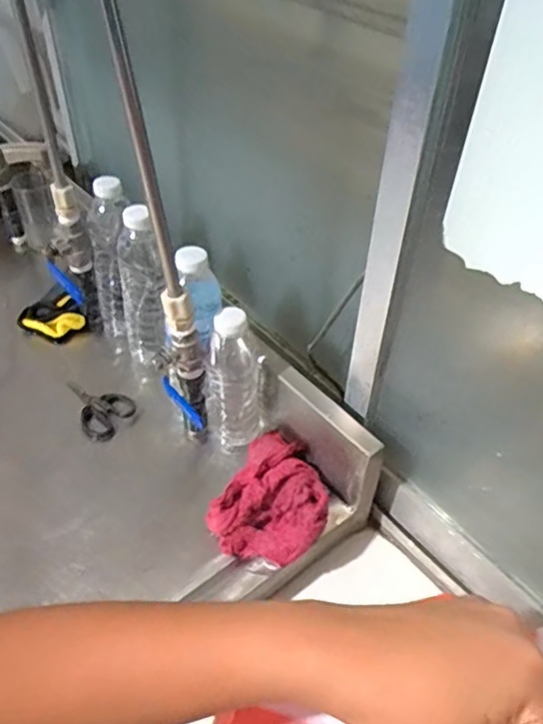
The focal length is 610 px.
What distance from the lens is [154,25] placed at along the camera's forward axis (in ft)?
2.834

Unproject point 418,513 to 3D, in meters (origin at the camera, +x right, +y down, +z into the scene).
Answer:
(0.146, 0.152, 0.612)

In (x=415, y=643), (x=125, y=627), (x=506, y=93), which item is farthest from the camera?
(x=506, y=93)

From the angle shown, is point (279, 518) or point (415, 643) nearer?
point (415, 643)

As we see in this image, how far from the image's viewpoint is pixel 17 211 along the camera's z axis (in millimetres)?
903

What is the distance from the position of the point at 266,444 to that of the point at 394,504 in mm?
146

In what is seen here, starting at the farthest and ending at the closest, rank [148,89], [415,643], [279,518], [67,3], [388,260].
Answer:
[67,3] > [148,89] > [279,518] > [388,260] > [415,643]

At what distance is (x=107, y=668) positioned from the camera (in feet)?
0.883

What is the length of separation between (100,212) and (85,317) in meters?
0.162

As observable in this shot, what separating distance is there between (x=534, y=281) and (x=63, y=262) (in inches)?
21.55

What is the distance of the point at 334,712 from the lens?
24.1 centimetres

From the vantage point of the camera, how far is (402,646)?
0.801 ft

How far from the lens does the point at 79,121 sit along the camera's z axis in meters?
0.972

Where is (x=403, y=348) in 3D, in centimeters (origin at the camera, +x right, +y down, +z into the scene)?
(11.4, -1.2, 53.7)

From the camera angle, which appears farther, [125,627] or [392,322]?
[392,322]

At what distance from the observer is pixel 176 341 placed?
1.904 ft

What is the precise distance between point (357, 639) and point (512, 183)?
0.289 metres

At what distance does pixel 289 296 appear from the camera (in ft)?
2.341

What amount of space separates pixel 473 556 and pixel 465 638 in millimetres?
347

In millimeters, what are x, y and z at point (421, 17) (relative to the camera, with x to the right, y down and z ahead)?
(86, -199, 363)

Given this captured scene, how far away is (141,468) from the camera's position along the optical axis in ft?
2.303

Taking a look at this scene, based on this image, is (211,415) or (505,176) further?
(211,415)

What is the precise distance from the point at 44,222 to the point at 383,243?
26.01 inches
